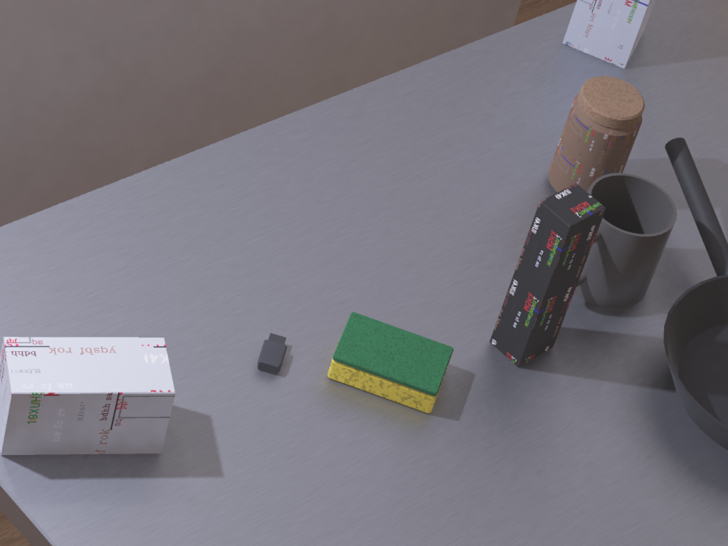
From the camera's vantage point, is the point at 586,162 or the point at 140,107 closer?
the point at 586,162

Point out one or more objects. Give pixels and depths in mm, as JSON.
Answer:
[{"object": "plug", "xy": [272, 354], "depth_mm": 2301}, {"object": "jar", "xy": [597, 133], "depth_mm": 2492}]

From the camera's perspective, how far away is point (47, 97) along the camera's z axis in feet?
9.266

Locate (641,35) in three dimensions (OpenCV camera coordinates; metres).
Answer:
(0.304, -0.260, 2.788)

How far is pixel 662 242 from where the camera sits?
2.420 metres

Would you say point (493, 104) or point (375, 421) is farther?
point (493, 104)

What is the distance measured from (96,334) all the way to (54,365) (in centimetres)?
14.9

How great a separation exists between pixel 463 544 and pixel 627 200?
0.445m

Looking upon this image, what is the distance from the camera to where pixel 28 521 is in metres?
2.125

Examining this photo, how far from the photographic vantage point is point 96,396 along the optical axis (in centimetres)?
213.2

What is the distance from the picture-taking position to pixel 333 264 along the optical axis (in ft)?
7.943

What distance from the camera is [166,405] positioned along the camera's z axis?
2.158 meters

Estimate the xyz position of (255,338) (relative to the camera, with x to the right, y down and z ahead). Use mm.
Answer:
(-99, 60, 2328)

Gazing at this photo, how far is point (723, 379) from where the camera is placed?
241.8 cm

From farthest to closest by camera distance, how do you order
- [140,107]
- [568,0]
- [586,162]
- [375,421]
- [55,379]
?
[568,0] > [140,107] > [586,162] > [375,421] > [55,379]

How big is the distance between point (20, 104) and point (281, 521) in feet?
2.625

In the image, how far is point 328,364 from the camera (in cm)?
232.4

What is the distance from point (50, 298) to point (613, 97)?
59.7cm
